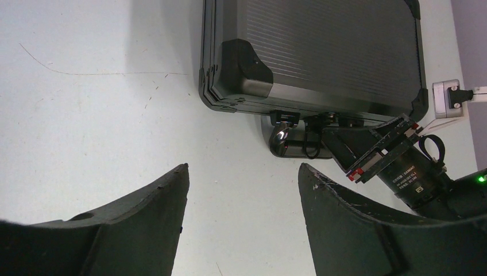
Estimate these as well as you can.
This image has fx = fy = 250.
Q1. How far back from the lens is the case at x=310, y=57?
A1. 27.4cm

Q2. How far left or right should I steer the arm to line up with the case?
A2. right 7.4cm

